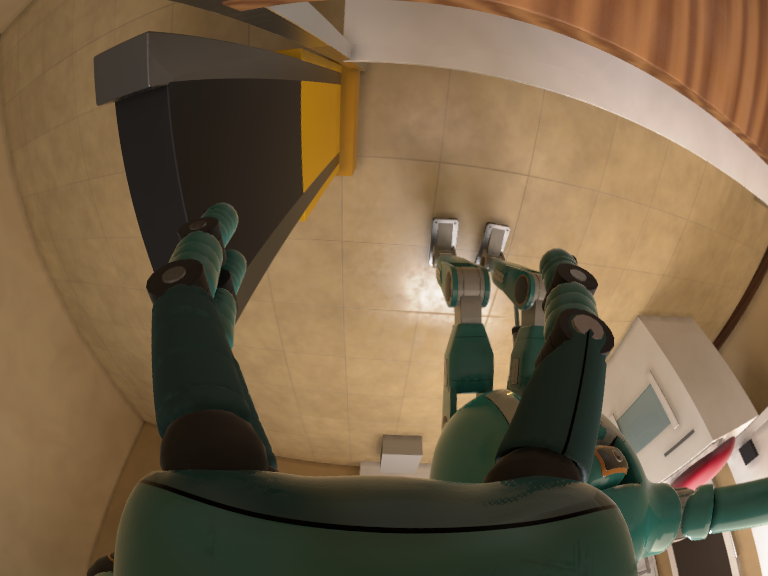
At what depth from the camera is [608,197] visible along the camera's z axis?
994mm

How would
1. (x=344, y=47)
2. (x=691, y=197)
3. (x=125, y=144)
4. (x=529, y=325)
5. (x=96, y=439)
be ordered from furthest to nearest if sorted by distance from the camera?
1. (x=96, y=439)
2. (x=691, y=197)
3. (x=529, y=325)
4. (x=344, y=47)
5. (x=125, y=144)

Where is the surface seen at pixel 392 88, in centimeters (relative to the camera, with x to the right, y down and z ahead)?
(2.7, -62.9, 84.2)

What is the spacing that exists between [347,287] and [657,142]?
4.867 feet

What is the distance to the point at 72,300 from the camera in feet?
4.781

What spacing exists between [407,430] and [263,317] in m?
1.270

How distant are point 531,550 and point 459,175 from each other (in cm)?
109.5

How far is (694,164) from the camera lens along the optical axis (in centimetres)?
82.9

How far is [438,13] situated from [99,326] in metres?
2.602

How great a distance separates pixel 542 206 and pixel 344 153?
74.8 centimetres

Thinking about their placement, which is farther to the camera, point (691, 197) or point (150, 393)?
point (150, 393)

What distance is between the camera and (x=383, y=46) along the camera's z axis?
495mm

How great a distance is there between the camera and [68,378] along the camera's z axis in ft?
4.867

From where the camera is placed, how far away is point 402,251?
1192 millimetres

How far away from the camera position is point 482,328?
0.708 m

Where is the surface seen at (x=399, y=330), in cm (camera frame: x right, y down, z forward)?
(7.2, 19.8, 143.6)

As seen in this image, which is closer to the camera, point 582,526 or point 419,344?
point 582,526

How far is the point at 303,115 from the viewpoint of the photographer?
463 millimetres

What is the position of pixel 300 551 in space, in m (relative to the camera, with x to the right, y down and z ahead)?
(-0.008, 0.026, 0.022)

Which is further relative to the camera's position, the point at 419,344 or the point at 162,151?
the point at 419,344

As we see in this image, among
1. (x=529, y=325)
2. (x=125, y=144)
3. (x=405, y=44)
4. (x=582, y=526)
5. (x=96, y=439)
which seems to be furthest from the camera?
(x=96, y=439)

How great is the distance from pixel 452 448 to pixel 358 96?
96.8 centimetres

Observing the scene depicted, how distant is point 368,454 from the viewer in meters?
2.278
